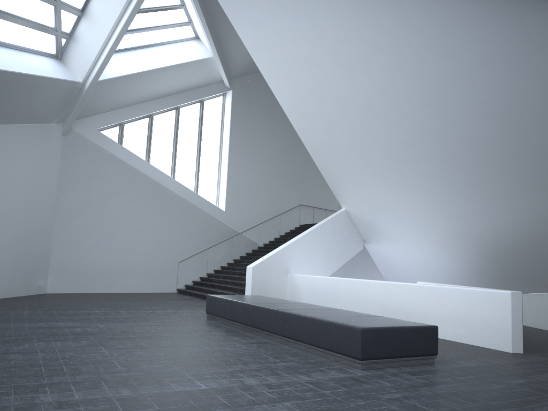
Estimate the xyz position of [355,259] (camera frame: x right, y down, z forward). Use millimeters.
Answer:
(4519, 2978, 26277)

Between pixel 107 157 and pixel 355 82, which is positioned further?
pixel 107 157

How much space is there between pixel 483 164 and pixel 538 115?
225 cm

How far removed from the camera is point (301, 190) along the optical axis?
85.1ft

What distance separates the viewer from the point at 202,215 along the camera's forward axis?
69.4ft

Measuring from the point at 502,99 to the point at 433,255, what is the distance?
8.34 meters

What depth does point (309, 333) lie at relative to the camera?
749cm

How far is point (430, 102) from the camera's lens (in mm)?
10224

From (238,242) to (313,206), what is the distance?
5.87 m

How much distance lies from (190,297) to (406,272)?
8.70 m

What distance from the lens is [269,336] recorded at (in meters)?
8.65

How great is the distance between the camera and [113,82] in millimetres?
16774

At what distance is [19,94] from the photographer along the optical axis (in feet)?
43.1

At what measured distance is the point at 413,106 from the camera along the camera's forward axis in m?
10.8

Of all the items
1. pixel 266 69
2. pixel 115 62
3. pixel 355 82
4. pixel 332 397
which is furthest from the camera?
pixel 115 62

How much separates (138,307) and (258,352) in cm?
672

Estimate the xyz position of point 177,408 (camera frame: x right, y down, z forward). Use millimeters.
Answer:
(-891, 1878, 4401)

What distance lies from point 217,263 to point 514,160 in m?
14.5

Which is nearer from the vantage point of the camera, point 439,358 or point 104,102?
point 439,358

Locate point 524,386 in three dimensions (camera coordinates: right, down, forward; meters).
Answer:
(3.15, 2.27, 5.96)

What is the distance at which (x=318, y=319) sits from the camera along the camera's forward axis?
7321mm

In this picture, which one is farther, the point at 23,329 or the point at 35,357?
the point at 23,329

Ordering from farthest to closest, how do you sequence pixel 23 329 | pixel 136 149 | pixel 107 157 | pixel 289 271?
1. pixel 136 149
2. pixel 107 157
3. pixel 289 271
4. pixel 23 329
